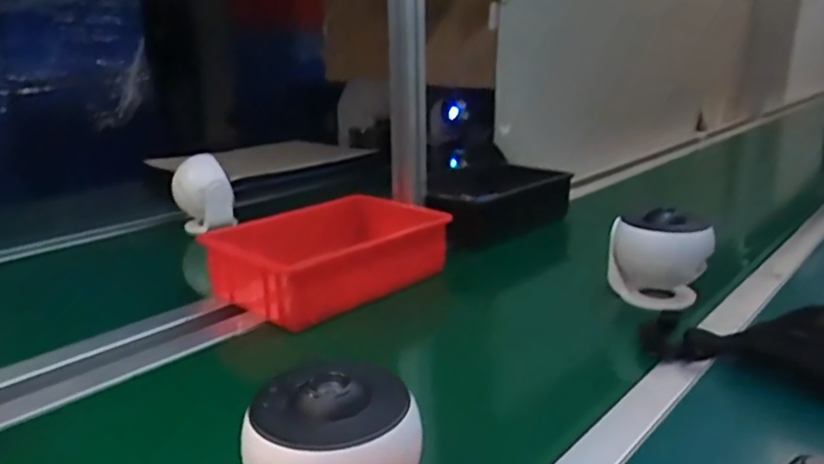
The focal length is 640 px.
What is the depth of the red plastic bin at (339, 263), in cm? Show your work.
Opposite edges: (210, 282), (452, 219)
True size ≈ 34.7 cm
Size in the image = √((452 - 210)² + (282 - 219)²) = 250 px
Depth = focal length × true size / size in the image = 640 × 34.7 / 250 = 88.8 cm
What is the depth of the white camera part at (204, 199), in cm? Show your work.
Opposite edges: (190, 156), (217, 228)
True size ≈ 14.0 cm
Size in the image = √((217 - 190)² + (228 - 156)²) = 77 px
Depth = focal length × true size / size in the image = 640 × 14.0 / 77 = 116.4 cm
